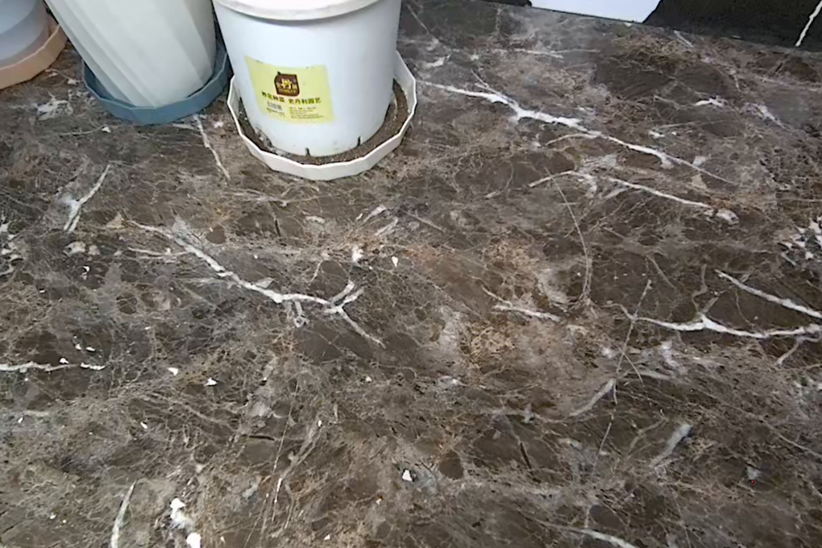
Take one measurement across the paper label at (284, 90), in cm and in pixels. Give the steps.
Physical size ≈ 6.1 cm
Edge pixels: (253, 87), (330, 96)
Size in pixels = sqrt((330 - 253)^2 + (96 - 87)^2) = 78 px
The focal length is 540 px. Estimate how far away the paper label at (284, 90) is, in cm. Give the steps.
Depth = focal length * physical size / size in pixels = 540 * 6.1 / 78 = 42.2 cm
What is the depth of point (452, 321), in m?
0.404
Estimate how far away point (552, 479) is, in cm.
35.3
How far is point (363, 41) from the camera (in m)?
0.385
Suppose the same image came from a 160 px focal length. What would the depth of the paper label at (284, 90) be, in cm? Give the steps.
Depth = focal length * physical size / size in pixels = 160 * 6.1 / 78 = 12.5 cm
